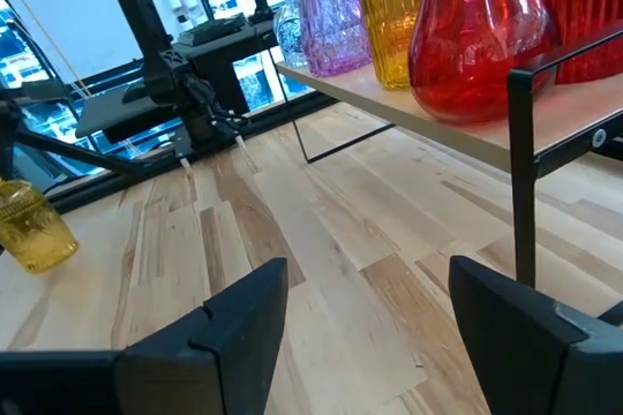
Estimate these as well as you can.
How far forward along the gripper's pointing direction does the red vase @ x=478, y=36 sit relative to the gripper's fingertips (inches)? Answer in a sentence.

Along the gripper's pointing direction, the red vase @ x=478, y=36 lies ahead of the fingertips by 3.2 inches.

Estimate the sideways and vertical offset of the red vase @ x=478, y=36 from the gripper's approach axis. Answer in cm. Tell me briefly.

Move 5.1 centimeters to the right and 6.9 centimeters up.

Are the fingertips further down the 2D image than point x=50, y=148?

Yes.

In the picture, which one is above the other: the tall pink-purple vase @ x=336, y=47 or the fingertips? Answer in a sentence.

In the picture, the tall pink-purple vase @ x=336, y=47 is above the fingertips.

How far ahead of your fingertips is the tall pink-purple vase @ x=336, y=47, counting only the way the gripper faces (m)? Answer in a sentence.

The fingertips would come level with the tall pink-purple vase @ x=336, y=47 after a forward move of 0.262 meters.

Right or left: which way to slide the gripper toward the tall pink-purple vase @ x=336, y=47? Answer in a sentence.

To grasp the tall pink-purple vase @ x=336, y=47, the jaws have to slide left.

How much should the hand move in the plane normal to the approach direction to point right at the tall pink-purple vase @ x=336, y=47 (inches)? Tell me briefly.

Go 0.4 inches to the left and 2.9 inches up.

